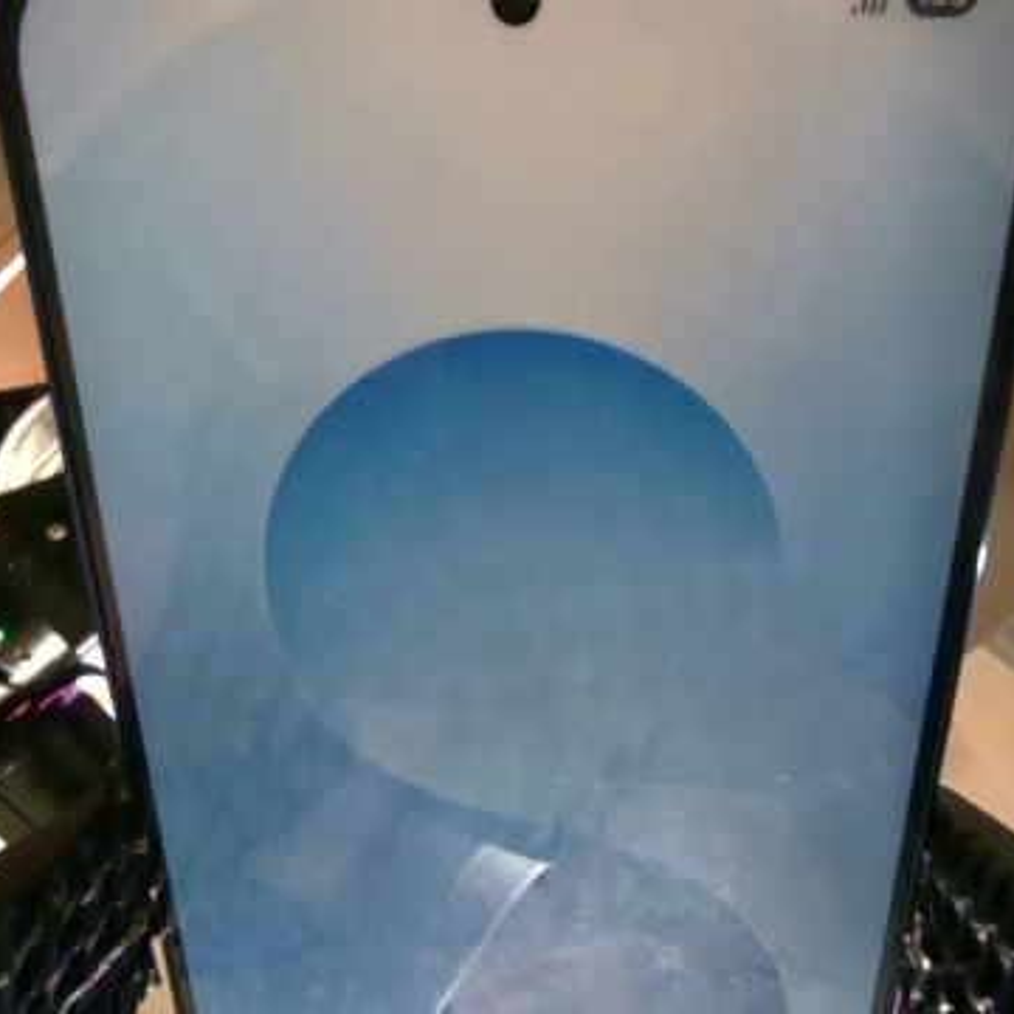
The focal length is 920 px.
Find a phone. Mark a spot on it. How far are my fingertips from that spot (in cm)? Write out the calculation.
Where the fingertips would meet: at (524, 831), depth ≈ 9.5 cm
Phone: at (530, 280), depth ≈ 7.2 cm
Forward = object depth - fingertip depth = 7.2 - 9.5 = -2.3 cm
Right of the fingertips ≈ 0.1 cm
Down from the fingertips ≈ -5.2 cm
Distance = sqrt(forward^2 + right^2 + down^2) = sqrt((-2.3)^2 + 0.1^2 + (-5.2)^2) = 5.7 cm
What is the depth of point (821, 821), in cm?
8.8
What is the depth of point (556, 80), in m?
0.07
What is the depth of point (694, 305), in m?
0.07
